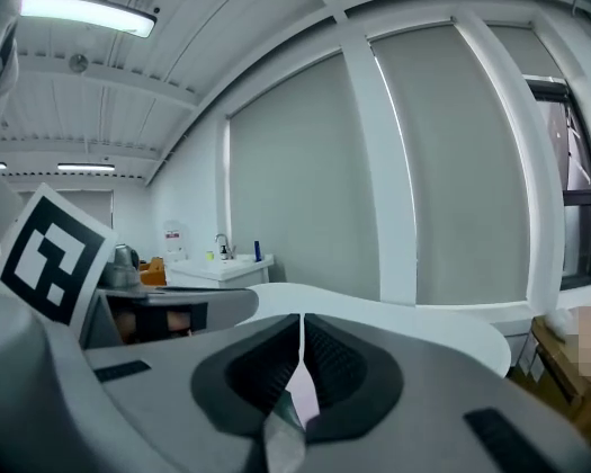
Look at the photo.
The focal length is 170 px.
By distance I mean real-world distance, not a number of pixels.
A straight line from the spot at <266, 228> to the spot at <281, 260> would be 0.35 metres long.
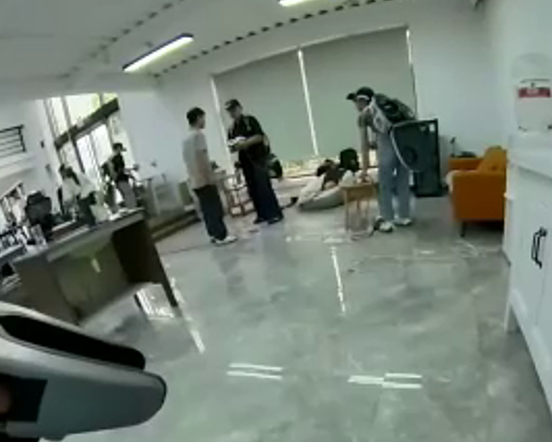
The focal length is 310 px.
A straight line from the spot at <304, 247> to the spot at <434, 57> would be 3.51 metres long.
